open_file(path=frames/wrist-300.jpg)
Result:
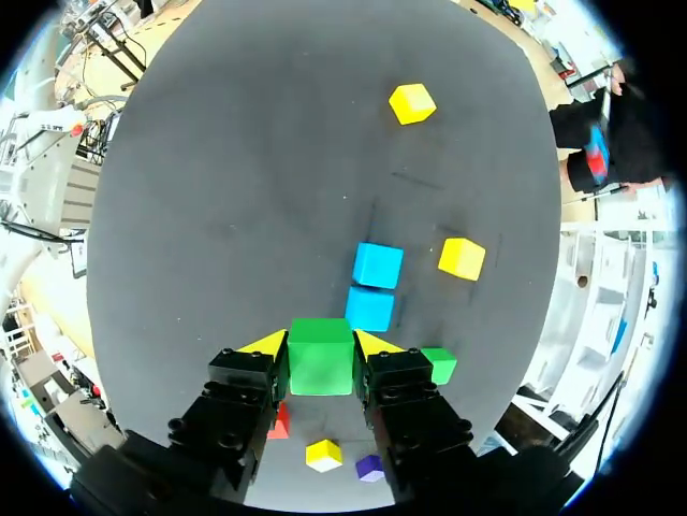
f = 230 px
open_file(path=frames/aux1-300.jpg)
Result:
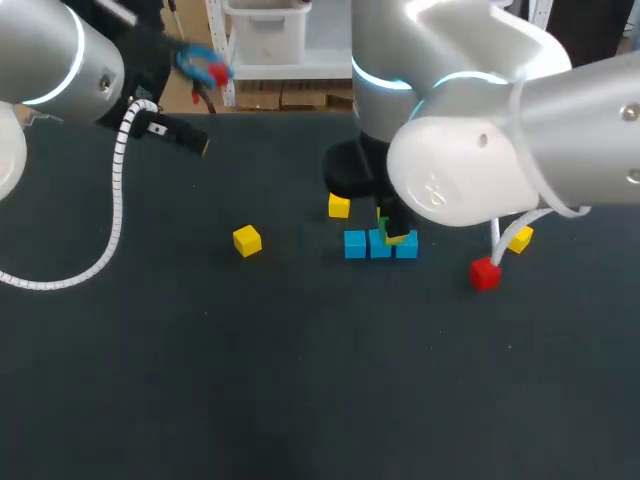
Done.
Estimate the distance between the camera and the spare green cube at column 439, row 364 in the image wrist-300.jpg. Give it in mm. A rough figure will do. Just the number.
175

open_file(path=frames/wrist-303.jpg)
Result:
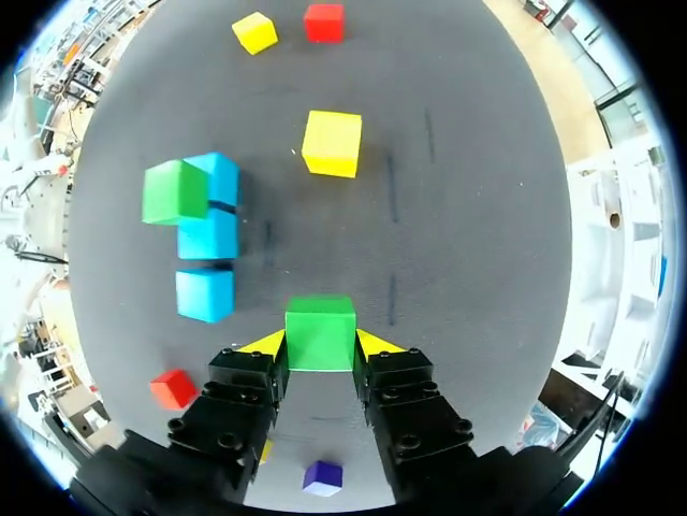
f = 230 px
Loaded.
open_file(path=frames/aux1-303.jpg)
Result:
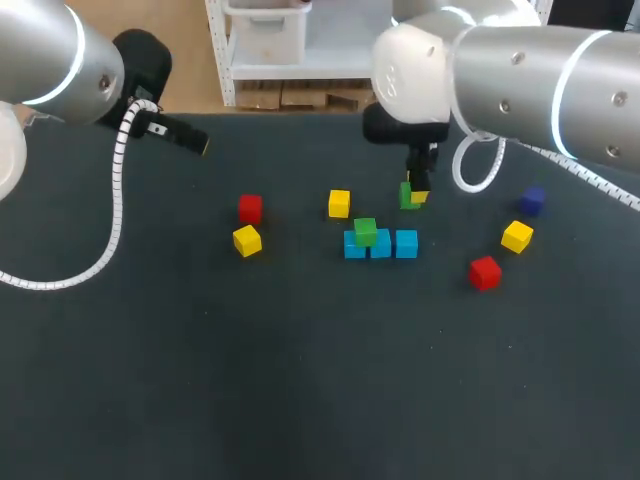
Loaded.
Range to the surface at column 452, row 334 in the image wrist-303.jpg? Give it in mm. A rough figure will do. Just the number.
145

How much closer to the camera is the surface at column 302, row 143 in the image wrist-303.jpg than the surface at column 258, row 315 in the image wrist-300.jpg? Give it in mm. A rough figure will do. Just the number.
41

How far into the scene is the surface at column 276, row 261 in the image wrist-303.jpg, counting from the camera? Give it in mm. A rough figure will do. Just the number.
151

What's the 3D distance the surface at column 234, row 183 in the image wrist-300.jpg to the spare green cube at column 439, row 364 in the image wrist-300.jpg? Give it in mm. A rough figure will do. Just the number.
251

